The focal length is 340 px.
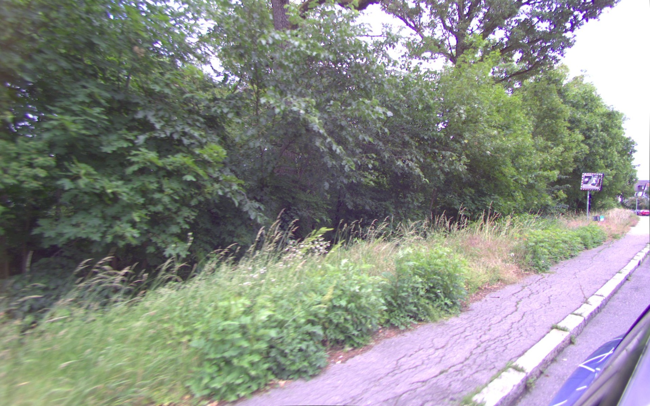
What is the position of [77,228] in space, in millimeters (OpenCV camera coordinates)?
(-2981, 343, 4114)

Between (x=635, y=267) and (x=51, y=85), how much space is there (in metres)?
11.3

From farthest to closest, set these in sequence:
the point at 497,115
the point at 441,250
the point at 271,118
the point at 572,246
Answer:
the point at 497,115 > the point at 572,246 > the point at 441,250 > the point at 271,118

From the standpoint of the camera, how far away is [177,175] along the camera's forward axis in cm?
506

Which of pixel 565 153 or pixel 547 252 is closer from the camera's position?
pixel 547 252

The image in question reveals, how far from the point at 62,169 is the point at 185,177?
135 centimetres

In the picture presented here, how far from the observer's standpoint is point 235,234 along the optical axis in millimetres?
6240

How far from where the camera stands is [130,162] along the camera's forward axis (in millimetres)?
4706

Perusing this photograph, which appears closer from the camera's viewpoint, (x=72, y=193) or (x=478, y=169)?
(x=72, y=193)

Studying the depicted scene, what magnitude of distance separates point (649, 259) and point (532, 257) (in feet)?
15.3

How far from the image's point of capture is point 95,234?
13.8 feet

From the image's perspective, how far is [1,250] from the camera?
4.95 m

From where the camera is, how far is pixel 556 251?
7.84 m

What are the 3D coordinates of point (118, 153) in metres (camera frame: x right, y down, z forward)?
(-2.91, -0.63, 4.83)

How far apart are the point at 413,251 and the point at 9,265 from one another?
7501 millimetres

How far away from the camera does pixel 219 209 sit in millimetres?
6253

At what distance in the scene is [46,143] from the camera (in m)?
4.20

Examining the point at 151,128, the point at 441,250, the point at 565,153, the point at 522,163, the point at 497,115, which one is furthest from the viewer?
the point at 565,153

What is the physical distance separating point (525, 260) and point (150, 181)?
7.17 m

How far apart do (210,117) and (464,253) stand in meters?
5.64

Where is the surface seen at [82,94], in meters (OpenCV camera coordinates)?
(-3.19, -1.35, 4.50)

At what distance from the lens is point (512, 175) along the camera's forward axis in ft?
48.1

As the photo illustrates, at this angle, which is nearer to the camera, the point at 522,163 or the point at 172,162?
the point at 172,162
